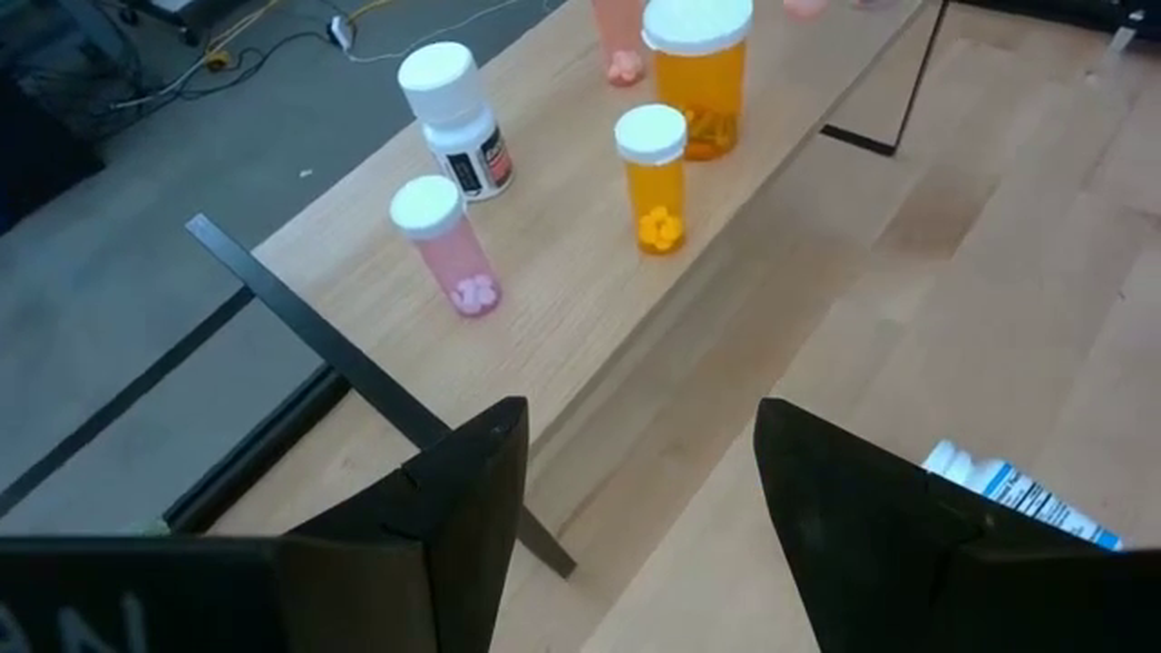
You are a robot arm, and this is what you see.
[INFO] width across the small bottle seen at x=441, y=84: 3.3 cm.
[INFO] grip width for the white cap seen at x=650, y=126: 2.6 cm.
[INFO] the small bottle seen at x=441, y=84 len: 7.2 cm.
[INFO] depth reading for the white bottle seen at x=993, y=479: 29.0 cm.
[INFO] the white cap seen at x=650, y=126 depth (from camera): 21.7 cm.
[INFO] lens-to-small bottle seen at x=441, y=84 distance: 24.5 cm.
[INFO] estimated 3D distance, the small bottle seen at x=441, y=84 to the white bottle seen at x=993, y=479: 32.1 cm.
